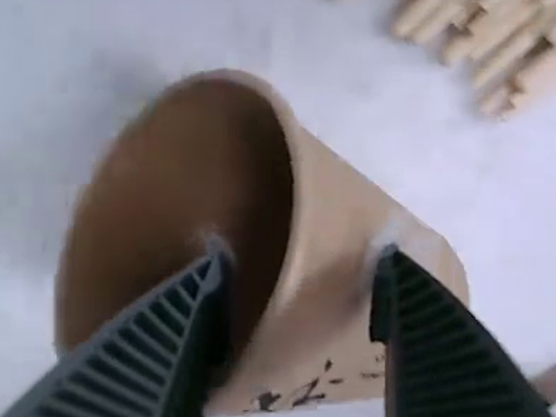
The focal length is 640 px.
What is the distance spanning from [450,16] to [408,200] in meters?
0.061

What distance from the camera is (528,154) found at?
0.647 ft

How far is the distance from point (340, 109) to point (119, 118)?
0.060 m

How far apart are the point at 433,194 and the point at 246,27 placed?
0.268 feet

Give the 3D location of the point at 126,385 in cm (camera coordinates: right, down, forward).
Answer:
(-2.2, 2.6, 9.6)

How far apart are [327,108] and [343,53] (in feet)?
0.055

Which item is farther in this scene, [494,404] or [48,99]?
[48,99]

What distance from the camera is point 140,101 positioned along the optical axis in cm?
16.5

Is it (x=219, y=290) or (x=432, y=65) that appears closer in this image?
(x=219, y=290)

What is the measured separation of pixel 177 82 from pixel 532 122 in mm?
104

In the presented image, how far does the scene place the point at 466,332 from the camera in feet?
0.344

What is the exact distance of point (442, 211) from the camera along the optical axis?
20.5 centimetres

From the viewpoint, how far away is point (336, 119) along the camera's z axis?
177 millimetres

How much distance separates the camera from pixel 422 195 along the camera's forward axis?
0.200 meters

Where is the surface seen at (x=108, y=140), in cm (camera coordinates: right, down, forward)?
(-4.6, -1.8, 17.2)

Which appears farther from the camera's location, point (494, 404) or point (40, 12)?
point (40, 12)

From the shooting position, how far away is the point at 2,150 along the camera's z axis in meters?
0.167

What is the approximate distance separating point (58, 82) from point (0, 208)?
43 millimetres

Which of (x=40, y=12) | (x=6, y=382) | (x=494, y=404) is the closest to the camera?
(x=494, y=404)

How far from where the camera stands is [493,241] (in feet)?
0.713

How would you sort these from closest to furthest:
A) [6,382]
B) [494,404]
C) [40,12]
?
[494,404], [40,12], [6,382]

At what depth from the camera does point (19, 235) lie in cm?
18.5

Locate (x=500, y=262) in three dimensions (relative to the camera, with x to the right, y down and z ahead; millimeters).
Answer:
(75, 18, 225)
